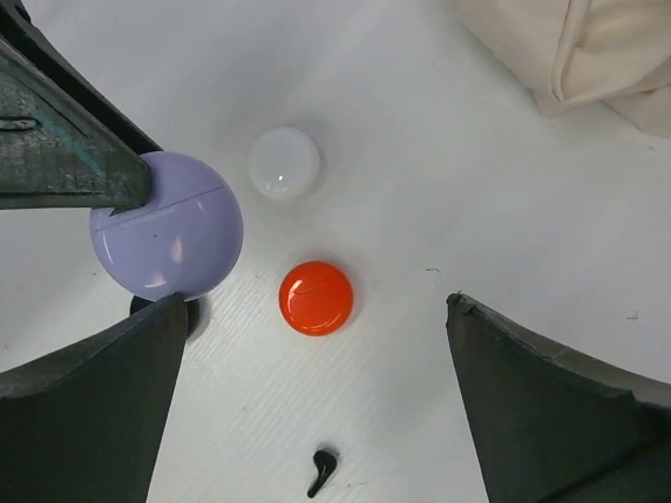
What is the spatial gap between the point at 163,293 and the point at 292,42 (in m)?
0.249

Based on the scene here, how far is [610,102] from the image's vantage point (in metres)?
0.289

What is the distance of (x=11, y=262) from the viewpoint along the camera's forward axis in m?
0.343

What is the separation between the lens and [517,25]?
24.1cm

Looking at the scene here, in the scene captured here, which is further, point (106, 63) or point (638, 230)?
point (106, 63)

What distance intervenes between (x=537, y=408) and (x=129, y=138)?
0.143 metres

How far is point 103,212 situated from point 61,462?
8.1cm

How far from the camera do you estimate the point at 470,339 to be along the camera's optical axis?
12.7cm

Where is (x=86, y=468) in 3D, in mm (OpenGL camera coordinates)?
(-47, -41, -85)

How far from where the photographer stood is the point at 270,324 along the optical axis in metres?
0.314

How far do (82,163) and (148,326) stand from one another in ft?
0.169

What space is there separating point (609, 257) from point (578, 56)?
12.7 cm

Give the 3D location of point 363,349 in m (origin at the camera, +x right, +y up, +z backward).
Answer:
(0.018, -0.066, -0.306)

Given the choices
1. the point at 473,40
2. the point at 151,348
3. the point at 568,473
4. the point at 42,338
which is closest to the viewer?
the point at 568,473

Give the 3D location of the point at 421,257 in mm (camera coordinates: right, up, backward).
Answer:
(57, -4, -305)

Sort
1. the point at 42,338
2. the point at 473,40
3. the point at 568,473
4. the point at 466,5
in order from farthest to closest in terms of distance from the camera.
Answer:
the point at 42,338, the point at 473,40, the point at 466,5, the point at 568,473

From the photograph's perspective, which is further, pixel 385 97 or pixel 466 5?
pixel 385 97

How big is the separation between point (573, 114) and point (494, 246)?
0.330 ft

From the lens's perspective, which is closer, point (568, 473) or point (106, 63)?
point (568, 473)

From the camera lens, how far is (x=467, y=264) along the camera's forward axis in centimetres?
30.2

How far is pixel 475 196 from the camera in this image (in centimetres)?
30.4

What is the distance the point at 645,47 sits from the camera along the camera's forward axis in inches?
9.19

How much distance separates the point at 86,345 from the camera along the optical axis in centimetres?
9.8
